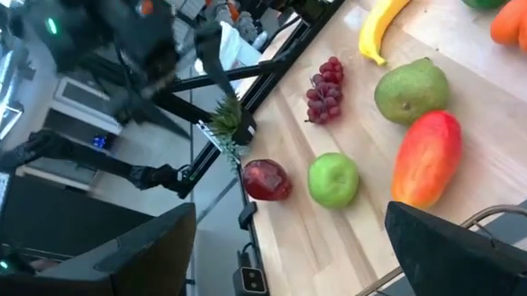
Operator: Switching sharp focus from the dark red apple to the pear, should the focus distance move farther or nearer?
Robot: nearer
Operator: Suppose the planner flips the frame vertically. Which side, right or left, holds the pear?
Robot: right
Operator: If a tag for the gripper must sit beside it facing away from the pear, should it go on the gripper's left or right side?
Robot: left
Operator: From the viewpoint of someone looking back toward the camera, is the dark red apple right of the wrinkled orange-red fruit seen at (430, 149)?
Robot: yes
Operator: If the lens is focused on the dark red apple, should I tell the photographer to turn the focus nearer or farther to sharpen the wrinkled orange-red fruit seen at (430, 149)?
Robot: nearer
Operator: Sweeping your eyes across this photo in one direction, from which side, left or right, should you start so that the wrinkled orange-red fruit seen at (430, 149) is seen before the dark red apple?
Robot: right
